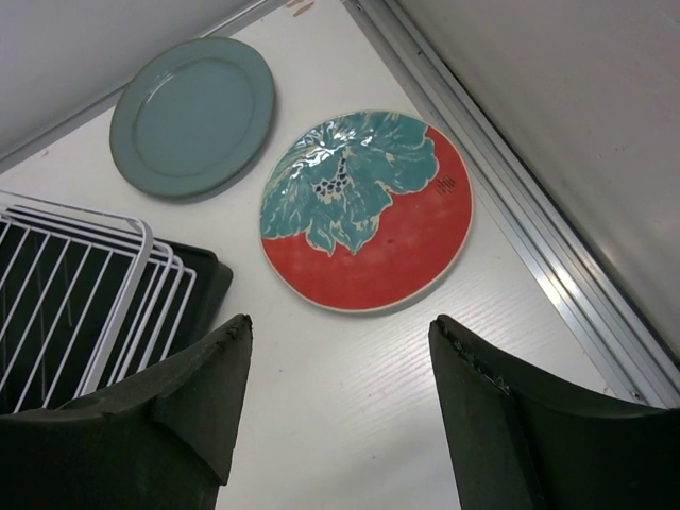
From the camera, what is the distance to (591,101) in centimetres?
30.1

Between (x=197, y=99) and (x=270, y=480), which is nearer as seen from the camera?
(x=270, y=480)

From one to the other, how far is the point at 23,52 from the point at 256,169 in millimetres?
353

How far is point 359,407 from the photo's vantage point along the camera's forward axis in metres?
0.38

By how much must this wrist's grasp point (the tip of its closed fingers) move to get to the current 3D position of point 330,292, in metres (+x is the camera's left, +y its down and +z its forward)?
(0.012, 0.010, 0.256)

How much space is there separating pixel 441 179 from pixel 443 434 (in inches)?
9.32

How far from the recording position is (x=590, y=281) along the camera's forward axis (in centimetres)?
38.2

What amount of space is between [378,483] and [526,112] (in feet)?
1.19

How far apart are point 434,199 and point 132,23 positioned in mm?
476

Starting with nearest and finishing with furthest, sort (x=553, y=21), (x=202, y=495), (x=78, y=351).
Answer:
1. (x=202, y=495)
2. (x=553, y=21)
3. (x=78, y=351)

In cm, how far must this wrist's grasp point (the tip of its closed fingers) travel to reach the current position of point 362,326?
25.7

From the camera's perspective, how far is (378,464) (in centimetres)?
36.4

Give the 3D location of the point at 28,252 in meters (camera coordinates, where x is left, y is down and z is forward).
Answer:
(0.347, -0.006, 0.452)

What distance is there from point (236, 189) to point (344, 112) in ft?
0.50

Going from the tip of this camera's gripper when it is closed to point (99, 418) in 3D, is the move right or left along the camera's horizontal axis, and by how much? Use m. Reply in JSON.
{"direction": "left", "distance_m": 0.034}

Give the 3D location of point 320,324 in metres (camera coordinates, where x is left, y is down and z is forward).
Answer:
(0.024, 0.066, 0.411)

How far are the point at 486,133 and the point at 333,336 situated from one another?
270 millimetres

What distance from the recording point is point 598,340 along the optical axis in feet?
1.19

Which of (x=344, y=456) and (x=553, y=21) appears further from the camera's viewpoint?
(x=344, y=456)

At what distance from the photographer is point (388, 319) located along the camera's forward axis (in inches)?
15.67

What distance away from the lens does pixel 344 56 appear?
495mm

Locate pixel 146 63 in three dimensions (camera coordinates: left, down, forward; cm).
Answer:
(28.9, -28.2, 60.0)

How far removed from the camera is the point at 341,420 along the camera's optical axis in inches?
15.02

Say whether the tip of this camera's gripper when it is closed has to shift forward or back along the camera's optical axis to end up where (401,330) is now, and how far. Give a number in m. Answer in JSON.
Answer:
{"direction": "forward", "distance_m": 0.244}

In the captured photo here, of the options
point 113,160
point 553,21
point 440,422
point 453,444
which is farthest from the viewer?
point 113,160

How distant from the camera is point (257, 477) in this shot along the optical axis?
1.257 feet

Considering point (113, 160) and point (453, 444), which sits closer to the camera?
point (453, 444)
